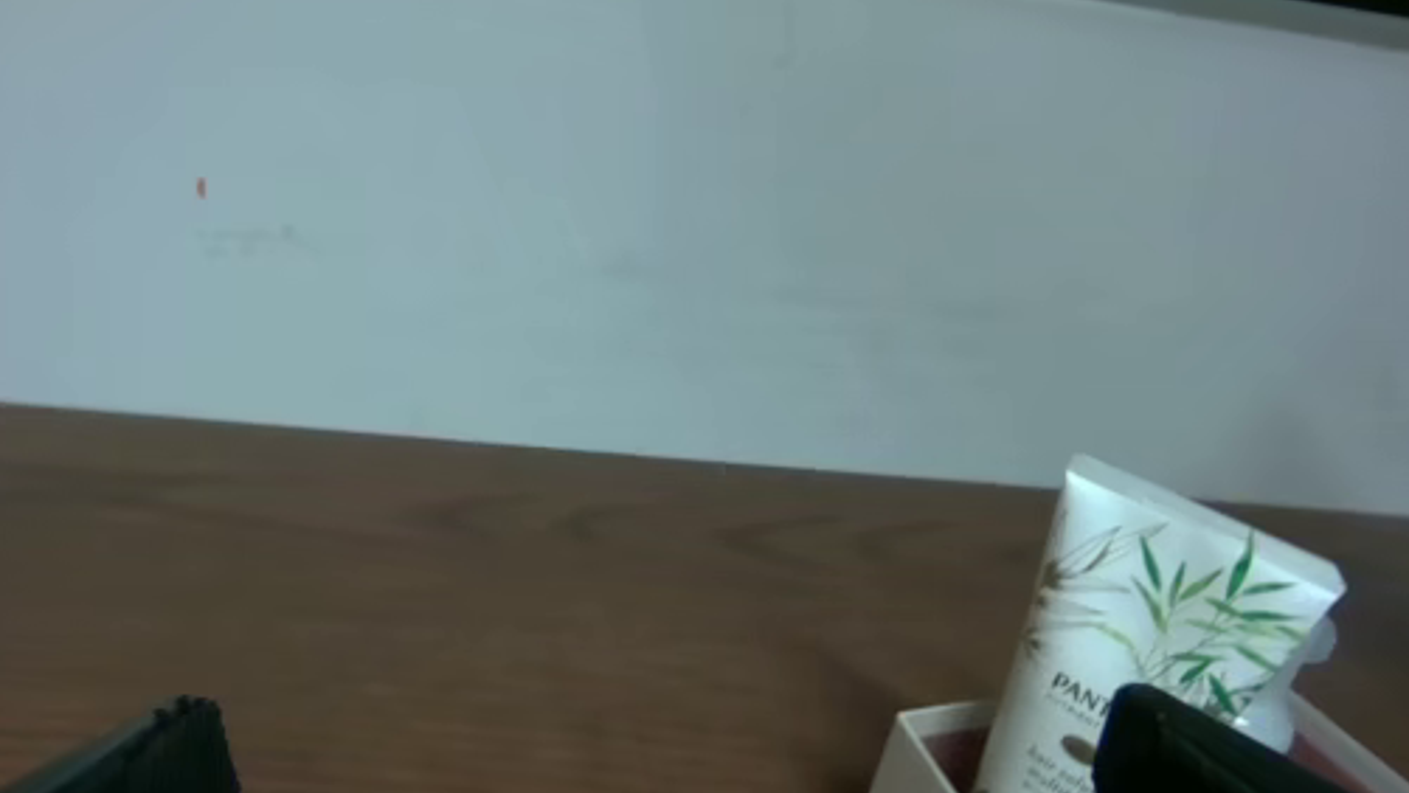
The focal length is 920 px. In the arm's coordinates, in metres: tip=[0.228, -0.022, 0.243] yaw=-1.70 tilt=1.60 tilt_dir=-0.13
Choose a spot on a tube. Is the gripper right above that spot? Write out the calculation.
Tube: pixel (1143, 653)
Going straight down, the gripper lands: below the picture
Error right in the picture: about 0.170 m
Error up in the picture: about 0.150 m
Picture right, in the arm's axes = (cos(yaw), sin(yaw)) = (cos(-1.70), sin(-1.70)) = (-0.129, -0.992)
Picture up, in the arm's axes = (-sin(yaw), cos(yaw)) = (0.992, -0.129)
Move = error right * picture right + error up * picture up = 0.170 * (-0.129, -0.992) + 0.150 * (0.992, -0.129) = (0.127, -0.188) m
Target = tip + move = (0.228, -0.022) + (0.127, -0.188) = (0.355, -0.210) m
Distance to move = sqrt(0.127^2 + (-0.188)^2) = 0.227 m
Lined up (within 0.02 m)? 0.227 >= 0.02, so no
